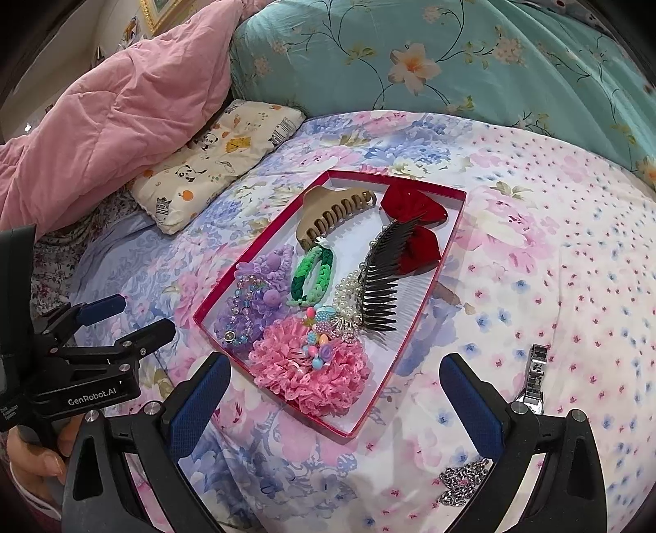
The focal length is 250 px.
Distance from camera: which is greater, the red bow at (413, 204) or the pink scrunchie at (307, 370)? Answer in a sentence.

The farther one is the red bow.

How far into the scene is the red-rimmed tray at (456, 228), counting from the camera? Answer in a sentence.

It's roughly 24.2 centimeters from the lens.

How much extra distance from the camera does the spot at pixel (196, 192) have compared with the spot at pixel (458, 99)? Tell me briefly.

Looks like 9.8 centimeters.

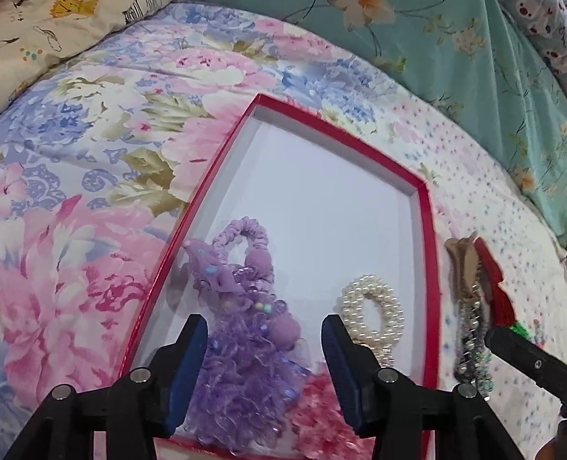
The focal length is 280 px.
How far into the scene is the pink scrunchie at (323, 424), counting from the camera? Answer in a sentence.

It's roughly 12.2 centimeters from the lens.

